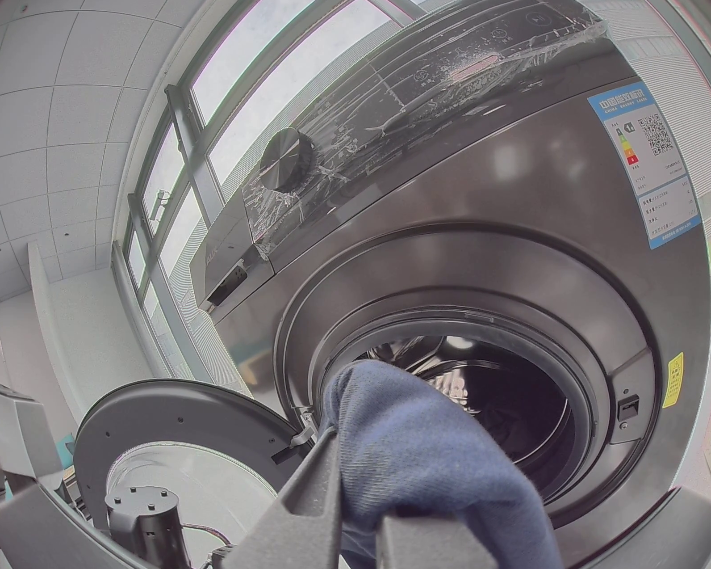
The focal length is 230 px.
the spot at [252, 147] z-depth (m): 1.202
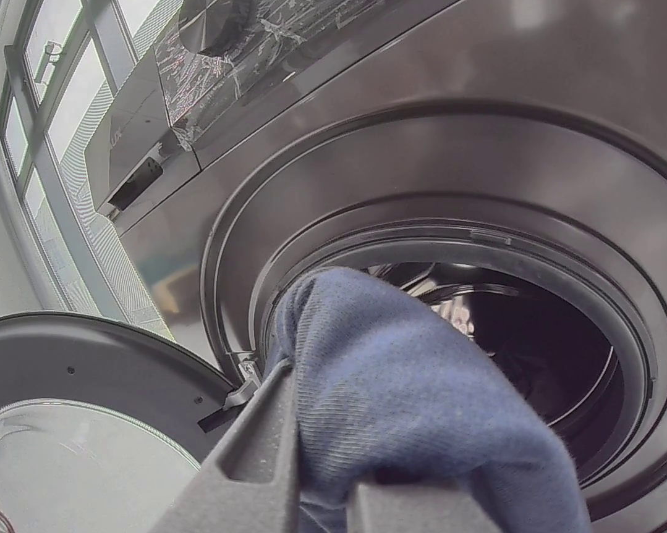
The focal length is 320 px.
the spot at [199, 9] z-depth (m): 0.144
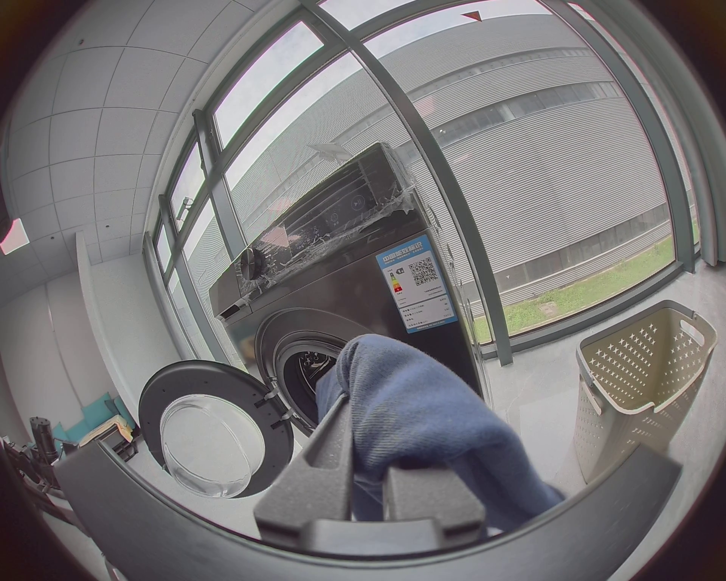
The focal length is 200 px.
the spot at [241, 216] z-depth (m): 1.405
